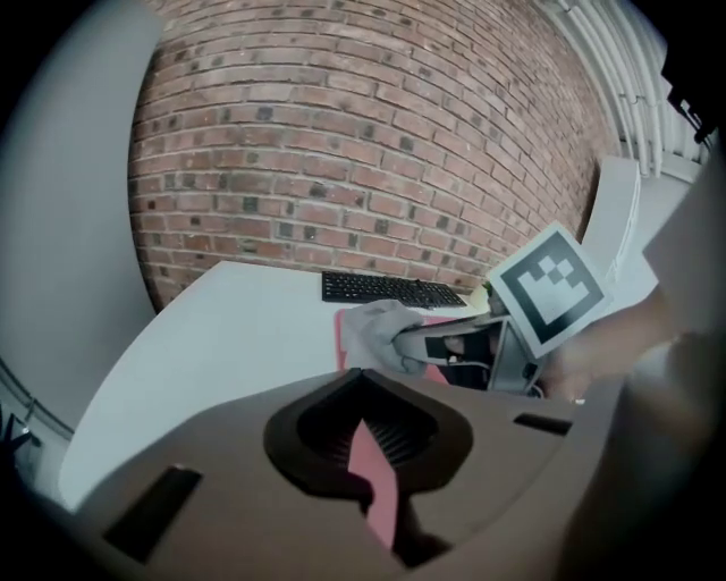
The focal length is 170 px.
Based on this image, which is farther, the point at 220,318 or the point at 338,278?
the point at 338,278

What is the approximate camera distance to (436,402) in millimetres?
63

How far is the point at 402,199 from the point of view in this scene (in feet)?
1.43

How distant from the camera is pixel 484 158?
393mm

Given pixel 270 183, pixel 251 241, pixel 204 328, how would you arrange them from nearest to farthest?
pixel 204 328 → pixel 270 183 → pixel 251 241

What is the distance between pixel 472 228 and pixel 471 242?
5.0cm

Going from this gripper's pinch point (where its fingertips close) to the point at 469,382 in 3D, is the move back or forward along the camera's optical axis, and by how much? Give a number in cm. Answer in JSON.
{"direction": "forward", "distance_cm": 1.8}

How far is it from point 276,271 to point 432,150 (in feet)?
1.80

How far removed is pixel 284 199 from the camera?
38.6 centimetres

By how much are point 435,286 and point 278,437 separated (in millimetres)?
573

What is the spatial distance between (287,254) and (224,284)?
0.611 feet

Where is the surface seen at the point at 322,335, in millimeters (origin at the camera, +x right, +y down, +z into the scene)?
(-66, 86, 289)

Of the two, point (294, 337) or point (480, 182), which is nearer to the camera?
point (294, 337)

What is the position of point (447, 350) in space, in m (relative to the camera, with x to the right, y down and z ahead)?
(0.075, 0.055, 0.133)

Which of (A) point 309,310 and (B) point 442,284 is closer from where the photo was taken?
(A) point 309,310

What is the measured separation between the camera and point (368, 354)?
179 mm

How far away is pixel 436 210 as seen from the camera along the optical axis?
1.526 ft

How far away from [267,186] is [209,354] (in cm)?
38.9

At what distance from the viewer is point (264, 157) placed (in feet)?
1.06

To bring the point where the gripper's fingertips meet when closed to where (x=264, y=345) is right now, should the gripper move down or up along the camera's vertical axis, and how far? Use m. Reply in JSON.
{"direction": "down", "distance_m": 0.039}

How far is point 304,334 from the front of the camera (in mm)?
281

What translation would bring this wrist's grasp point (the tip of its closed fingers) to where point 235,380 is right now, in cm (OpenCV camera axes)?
(-17.1, 7.0, 6.7)

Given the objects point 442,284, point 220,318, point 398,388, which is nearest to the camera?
point 398,388

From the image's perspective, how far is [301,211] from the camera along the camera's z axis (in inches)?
16.15

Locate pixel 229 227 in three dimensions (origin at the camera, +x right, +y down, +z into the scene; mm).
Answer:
(-357, -162, 388)

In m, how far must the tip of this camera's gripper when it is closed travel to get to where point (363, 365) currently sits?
0.07

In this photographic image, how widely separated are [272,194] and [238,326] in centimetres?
32.4
